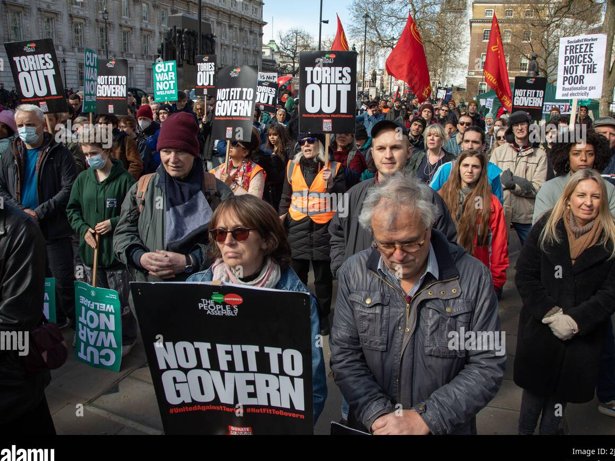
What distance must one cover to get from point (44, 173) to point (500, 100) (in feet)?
27.3

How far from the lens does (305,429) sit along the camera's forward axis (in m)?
1.78

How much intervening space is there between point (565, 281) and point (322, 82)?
296 centimetres

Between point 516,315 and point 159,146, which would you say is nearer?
point 159,146

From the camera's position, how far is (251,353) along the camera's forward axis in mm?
1750

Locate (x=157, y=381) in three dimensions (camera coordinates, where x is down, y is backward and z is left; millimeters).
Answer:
(570, -1829, 567)

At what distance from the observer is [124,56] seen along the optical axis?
6192 cm

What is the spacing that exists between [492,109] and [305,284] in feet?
47.4

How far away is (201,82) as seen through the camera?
34.9 feet

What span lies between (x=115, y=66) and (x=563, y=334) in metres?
7.44

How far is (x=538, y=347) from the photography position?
9.08 ft

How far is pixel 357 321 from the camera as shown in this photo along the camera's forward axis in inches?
80.7

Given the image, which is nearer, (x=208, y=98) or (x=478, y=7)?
(x=208, y=98)

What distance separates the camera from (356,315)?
205 centimetres

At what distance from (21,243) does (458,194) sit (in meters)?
3.06

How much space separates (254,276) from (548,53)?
37.8m

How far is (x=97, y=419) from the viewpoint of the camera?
11.0ft

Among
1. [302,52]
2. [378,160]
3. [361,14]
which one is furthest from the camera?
[361,14]

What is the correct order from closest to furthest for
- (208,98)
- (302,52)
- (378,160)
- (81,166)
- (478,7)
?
(378,160), (302,52), (81,166), (208,98), (478,7)

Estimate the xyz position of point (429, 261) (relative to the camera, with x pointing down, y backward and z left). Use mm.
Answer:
(128, -1977, -506)

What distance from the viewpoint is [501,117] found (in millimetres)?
8860

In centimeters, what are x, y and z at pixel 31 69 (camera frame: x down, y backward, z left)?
(-188, -568, 322)

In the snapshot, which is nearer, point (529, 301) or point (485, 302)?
point (485, 302)
